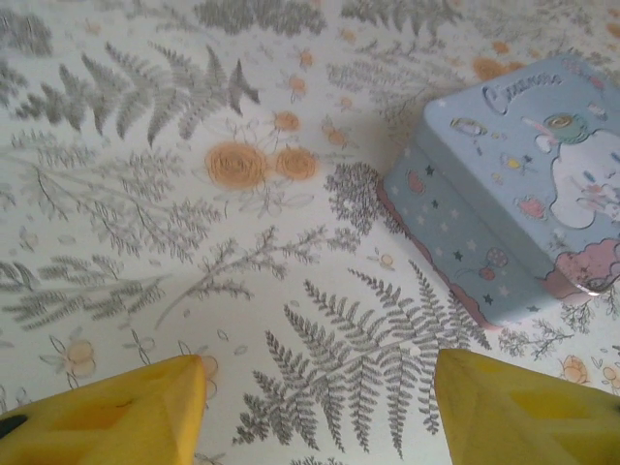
How much lateral travel brings the tool tip in line with the tin lid?
Answer: 11.8 centimeters to the right.
How far should the end effector advance along its axis to be level with the tin lid?
Answer: 14.5 centimeters.
Give the vertical distance between the gripper's pointing direction and the tin lid in the hand-mounted camera view.
Answer: 2.5 centimeters up.
